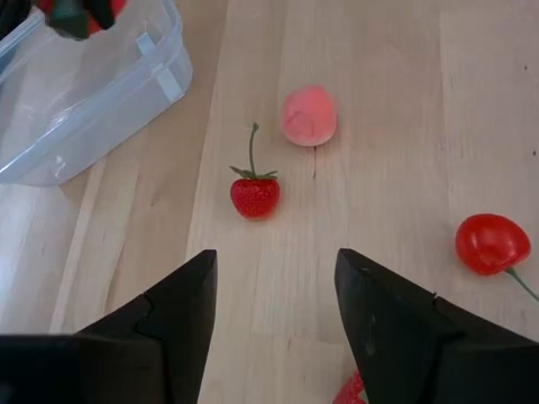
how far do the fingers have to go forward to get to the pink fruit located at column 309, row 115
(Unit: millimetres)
Roughly 100 millimetres.
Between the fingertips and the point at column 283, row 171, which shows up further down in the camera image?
The fingertips are further down in the camera image.
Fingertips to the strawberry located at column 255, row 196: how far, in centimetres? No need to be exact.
approx 9 centimetres
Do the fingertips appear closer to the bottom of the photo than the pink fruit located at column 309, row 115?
Yes.
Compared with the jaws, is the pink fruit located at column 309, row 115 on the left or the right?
Right!
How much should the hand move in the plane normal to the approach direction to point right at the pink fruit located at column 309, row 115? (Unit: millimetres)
You'd move 23 millimetres to the right and 35 millimetres up.
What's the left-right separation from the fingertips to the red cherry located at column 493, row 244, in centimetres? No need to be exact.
9 centimetres to the right, roughly.
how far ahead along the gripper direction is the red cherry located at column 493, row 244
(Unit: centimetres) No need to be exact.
Estimated 3 centimetres.
